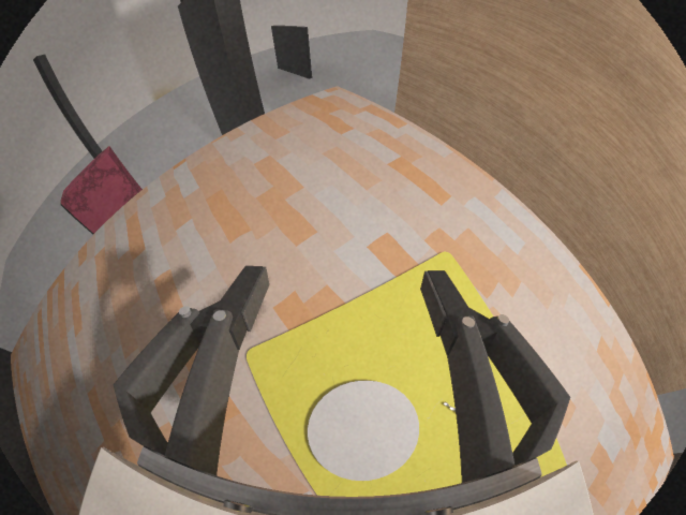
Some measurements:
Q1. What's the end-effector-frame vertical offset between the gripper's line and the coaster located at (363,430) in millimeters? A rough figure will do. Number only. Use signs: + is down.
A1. 146

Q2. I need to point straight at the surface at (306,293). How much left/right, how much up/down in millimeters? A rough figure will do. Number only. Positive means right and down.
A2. (-38, 87)

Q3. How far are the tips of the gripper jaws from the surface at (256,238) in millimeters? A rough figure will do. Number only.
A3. 185

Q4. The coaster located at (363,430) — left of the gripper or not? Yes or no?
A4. no

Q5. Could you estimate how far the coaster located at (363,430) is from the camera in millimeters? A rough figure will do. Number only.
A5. 166

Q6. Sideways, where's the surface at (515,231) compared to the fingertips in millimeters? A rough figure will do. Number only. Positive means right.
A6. 220

